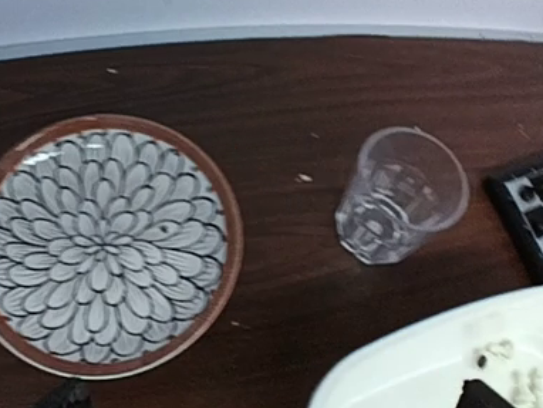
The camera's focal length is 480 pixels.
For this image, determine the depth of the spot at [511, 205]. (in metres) 0.420 m
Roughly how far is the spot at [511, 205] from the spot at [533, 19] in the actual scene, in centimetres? 35.8 cm
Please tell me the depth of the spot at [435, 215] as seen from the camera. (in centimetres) 34.6 cm
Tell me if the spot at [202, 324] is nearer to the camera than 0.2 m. Nope
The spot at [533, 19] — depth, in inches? 23.4 in
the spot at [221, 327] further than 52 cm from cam Nope
